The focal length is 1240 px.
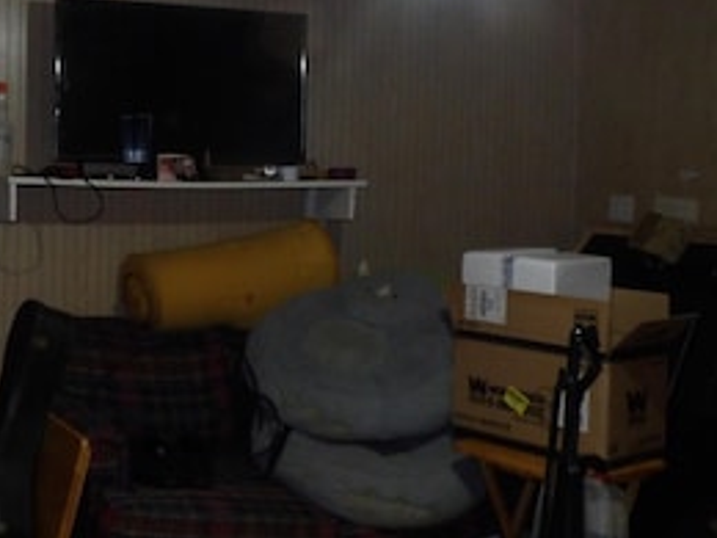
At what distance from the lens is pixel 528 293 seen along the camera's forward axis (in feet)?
11.7

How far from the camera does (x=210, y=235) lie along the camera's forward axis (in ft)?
14.7

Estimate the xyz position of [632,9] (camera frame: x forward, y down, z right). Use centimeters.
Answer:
(501, -103, 108)

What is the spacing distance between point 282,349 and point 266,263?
46 centimetres

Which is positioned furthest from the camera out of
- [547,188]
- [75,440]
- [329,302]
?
[547,188]

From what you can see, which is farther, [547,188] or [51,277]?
[547,188]

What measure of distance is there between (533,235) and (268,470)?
6.08 ft

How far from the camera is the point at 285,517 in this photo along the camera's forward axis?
3.63 meters

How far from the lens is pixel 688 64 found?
4805 millimetres

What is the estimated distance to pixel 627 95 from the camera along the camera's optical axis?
5.06 meters

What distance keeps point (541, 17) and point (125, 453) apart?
2621 millimetres

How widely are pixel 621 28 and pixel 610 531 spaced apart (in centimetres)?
224

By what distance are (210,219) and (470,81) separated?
49.0 inches

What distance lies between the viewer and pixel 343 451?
3.80 meters

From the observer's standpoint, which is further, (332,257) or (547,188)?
(547,188)

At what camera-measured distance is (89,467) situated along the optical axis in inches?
136

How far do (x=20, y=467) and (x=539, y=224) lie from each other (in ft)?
8.53

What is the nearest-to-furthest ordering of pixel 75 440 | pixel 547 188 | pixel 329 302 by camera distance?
1. pixel 75 440
2. pixel 329 302
3. pixel 547 188

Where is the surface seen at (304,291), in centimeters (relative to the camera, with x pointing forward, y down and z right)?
(431, 8, -19)

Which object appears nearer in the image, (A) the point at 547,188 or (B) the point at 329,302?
(B) the point at 329,302

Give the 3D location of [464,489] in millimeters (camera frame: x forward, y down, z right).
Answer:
(3811, 666, 315)

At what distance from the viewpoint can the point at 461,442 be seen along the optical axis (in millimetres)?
3706

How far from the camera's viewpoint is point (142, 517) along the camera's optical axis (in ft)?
11.4
